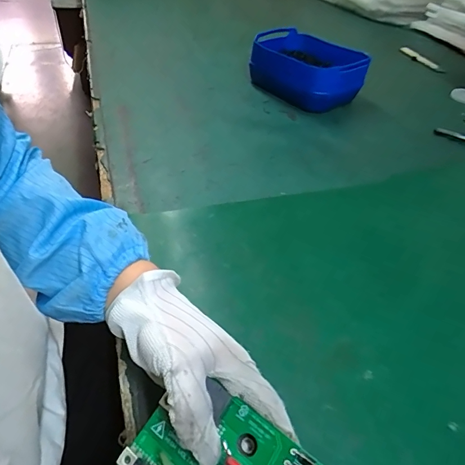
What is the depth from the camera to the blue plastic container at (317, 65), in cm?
71.5
